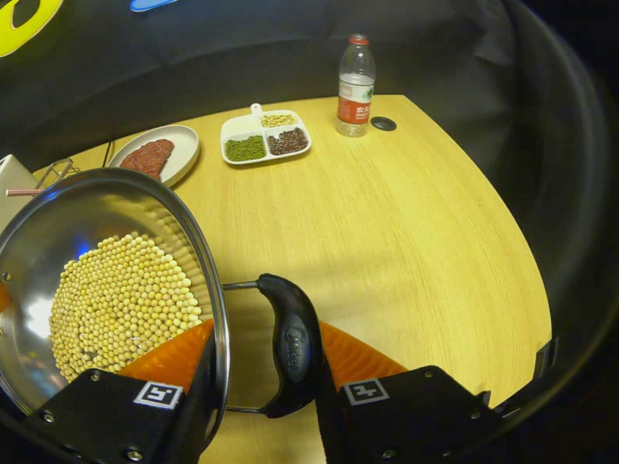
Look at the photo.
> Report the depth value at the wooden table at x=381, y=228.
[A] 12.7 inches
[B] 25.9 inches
[A] 12.7 inches
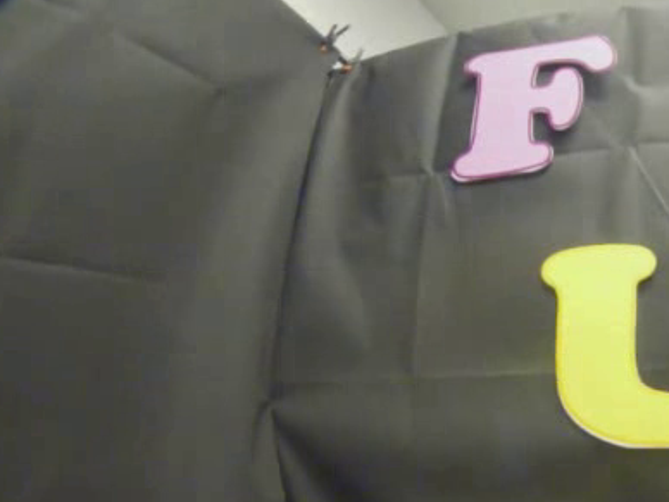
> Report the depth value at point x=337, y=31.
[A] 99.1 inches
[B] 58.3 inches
[B] 58.3 inches
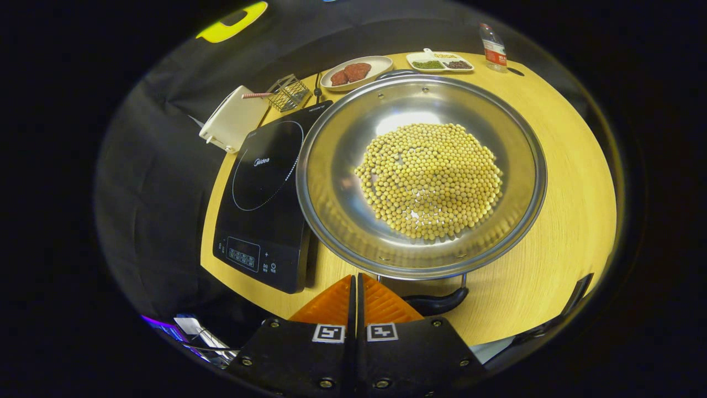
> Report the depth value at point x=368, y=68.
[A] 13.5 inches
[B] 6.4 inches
[A] 13.5 inches
